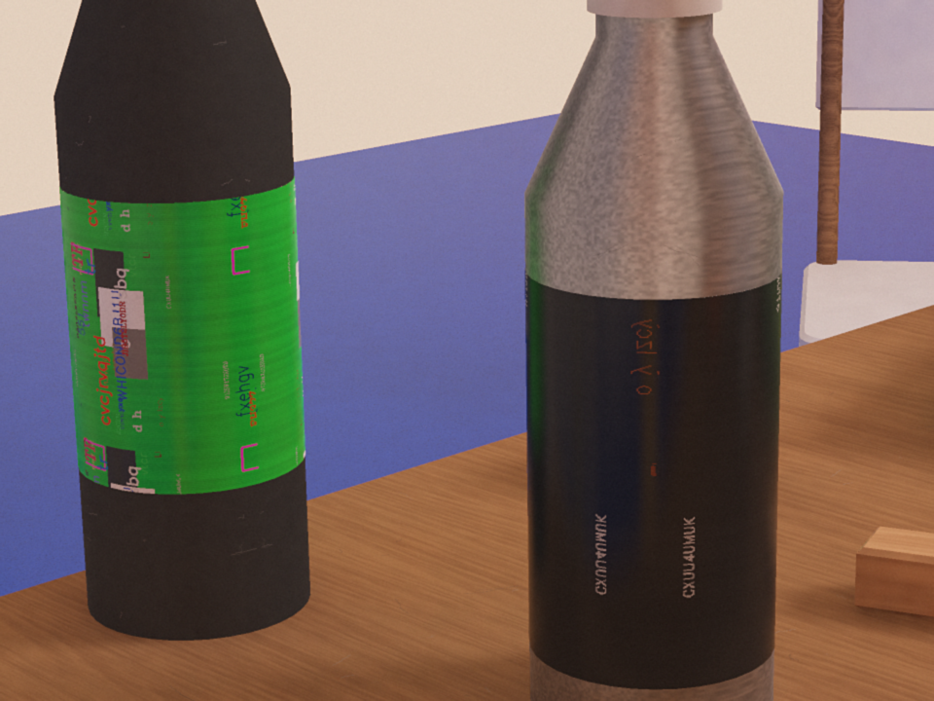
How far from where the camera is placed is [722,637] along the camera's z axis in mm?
511

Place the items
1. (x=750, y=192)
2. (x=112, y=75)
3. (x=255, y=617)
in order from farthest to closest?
(x=255, y=617) > (x=112, y=75) > (x=750, y=192)

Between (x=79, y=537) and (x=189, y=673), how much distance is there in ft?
9.425

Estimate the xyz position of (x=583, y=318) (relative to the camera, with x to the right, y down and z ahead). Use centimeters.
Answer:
(2.5, -0.7, 49.3)

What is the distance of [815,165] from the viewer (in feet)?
19.968

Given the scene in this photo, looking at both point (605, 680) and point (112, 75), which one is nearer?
point (605, 680)

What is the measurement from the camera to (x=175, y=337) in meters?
0.560

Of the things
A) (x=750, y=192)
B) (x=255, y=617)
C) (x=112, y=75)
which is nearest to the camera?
(x=750, y=192)

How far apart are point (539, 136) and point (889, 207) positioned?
4.438 ft

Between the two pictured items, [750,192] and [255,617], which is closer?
[750,192]

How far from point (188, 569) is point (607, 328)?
146mm

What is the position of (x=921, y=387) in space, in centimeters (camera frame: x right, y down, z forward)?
(15.9, 1.3, 78.8)

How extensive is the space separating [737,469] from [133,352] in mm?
158

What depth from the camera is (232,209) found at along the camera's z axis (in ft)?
1.824

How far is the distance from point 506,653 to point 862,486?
0.166 meters

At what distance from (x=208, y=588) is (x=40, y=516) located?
9.726ft

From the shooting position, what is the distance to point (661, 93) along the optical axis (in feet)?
1.595

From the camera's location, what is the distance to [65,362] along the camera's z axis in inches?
170.04

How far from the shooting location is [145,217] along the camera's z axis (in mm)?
552

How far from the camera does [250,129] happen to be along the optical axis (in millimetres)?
555

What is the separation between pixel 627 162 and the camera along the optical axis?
48.5cm

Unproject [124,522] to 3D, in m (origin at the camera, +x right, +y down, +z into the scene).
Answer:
(-0.088, 0.044, 0.577)
